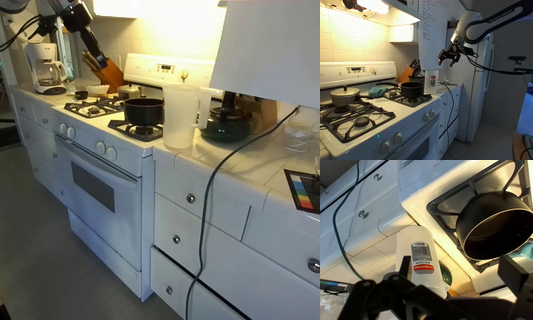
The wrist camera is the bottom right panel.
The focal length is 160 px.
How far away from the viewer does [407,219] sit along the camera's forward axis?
46.2 cm

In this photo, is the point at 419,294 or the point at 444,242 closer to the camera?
the point at 419,294

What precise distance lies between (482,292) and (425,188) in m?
0.554

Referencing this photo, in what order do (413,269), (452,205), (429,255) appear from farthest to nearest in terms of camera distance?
(452,205), (429,255), (413,269)

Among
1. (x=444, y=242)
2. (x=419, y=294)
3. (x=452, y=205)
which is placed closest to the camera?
(x=419, y=294)

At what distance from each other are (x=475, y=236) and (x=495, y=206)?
7.24 inches

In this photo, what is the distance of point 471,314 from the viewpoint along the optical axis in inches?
3.28

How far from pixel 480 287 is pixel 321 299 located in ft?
2.391

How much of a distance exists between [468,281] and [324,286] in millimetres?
639

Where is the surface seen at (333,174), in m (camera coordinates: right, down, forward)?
(-0.730, -0.518, 1.283)

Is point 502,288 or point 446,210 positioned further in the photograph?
point 502,288

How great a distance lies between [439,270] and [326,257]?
41.9 cm

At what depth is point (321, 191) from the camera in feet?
3.946

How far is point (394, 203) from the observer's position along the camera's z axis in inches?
20.28

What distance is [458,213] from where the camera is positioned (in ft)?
1.430

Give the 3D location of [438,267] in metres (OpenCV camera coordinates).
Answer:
(0.028, 0.068, 0.404)

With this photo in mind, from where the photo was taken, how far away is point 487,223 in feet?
1.644

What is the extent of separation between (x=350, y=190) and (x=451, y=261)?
2.347 feet

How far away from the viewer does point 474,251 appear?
1.596 ft

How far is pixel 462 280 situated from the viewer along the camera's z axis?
788 mm

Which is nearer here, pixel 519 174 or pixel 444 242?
pixel 519 174

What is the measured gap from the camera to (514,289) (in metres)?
0.133

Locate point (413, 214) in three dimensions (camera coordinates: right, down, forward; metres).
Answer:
(-0.036, -0.072, 0.452)
